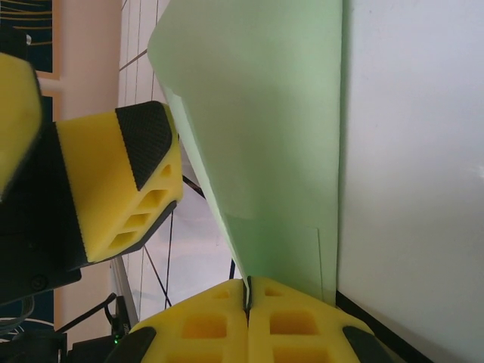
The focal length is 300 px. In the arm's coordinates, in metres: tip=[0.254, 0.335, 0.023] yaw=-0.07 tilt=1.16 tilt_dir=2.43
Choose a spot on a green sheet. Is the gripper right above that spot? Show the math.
Green sheet: pixel (247, 71)
Where the gripper would land: (284, 289)
Gap right in the image: about 0.021 m (measured in the arm's xy plane; from this camera angle, the point appears left of the landing spot)
Gap up in the image: about 0.063 m
Image right, in the arm's axes = (cos(yaw), sin(yaw)) = (cos(-0.07), sin(-0.07)) = (0.998, -0.070)
Image up, in the arm's axes = (-sin(yaw), cos(yaw)) = (0.070, 0.998)
Move = gap right * image right + gap up * image up = 0.021 * (0.998, -0.070) + 0.063 * (0.070, 0.998) = (0.025, 0.061) m
Goal = tip + move = (0.254, 0.335) + (0.025, 0.061) = (0.279, 0.396) m
Distance to move = sqrt(0.025^2 + 0.061^2) = 0.066 m
Lined up (within 0.02 m)? 0.066 >= 0.02, so no
